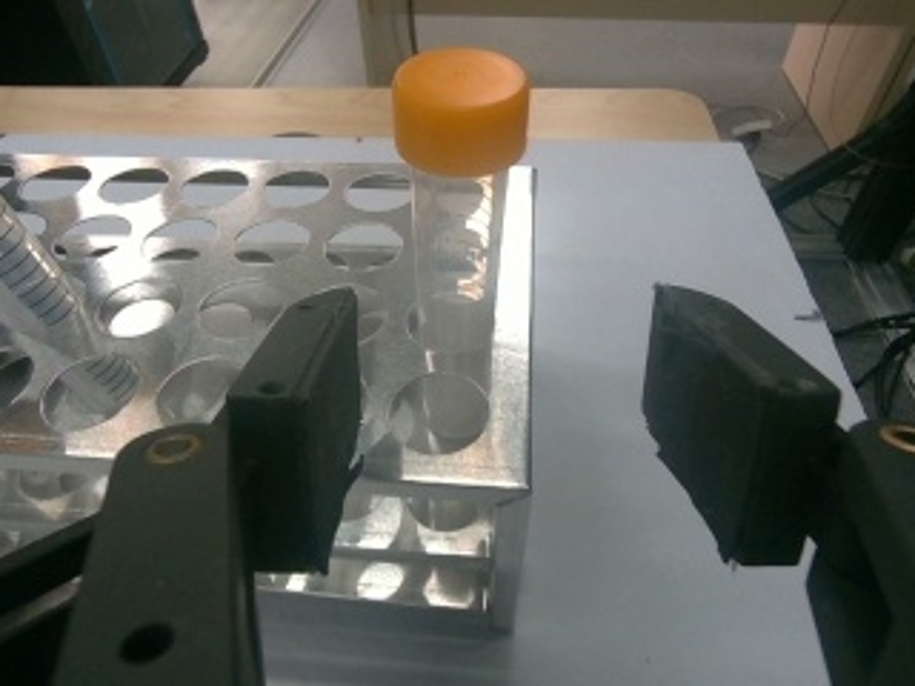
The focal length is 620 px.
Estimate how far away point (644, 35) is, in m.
2.017
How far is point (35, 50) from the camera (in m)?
1.261
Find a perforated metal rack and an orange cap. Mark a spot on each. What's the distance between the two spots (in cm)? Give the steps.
Perforated metal rack: at (195, 241), depth: about 15.4 cm
Orange cap: at (458, 84), depth: about 9.0 cm
Difference in the image plane: about 6.6 cm
Depth difference = 15.4 - 9.0 = 6.4 cm
Distance = sqrt(difference in the image plane^2 + depth difference^2) = sqrt(6.6^2 + 6.4^2) = 9.2 cm
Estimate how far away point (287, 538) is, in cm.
7.9
